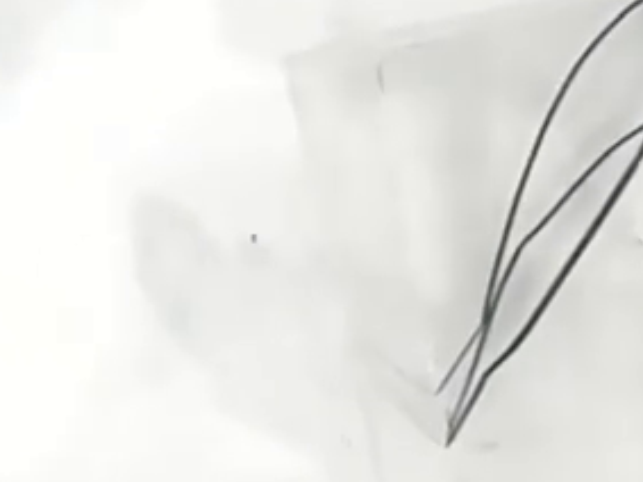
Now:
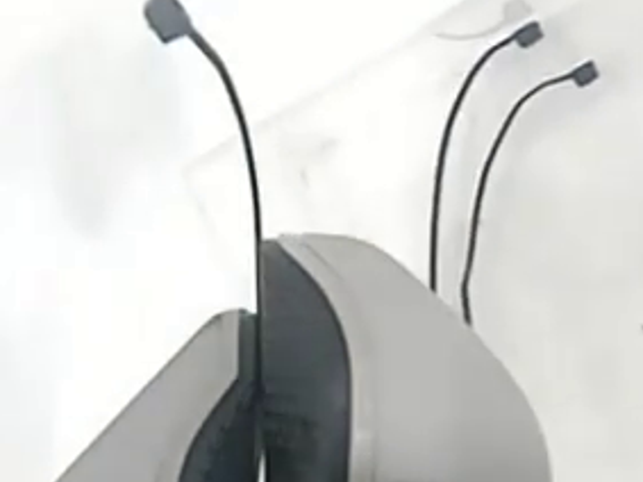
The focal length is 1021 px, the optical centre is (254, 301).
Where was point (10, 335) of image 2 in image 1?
out of view
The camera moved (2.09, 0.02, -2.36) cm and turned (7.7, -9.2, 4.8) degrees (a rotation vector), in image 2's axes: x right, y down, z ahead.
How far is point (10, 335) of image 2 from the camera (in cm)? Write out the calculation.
In image 1: out of view, so can't triangulate
Depth by eye ≈ 29.2 cm
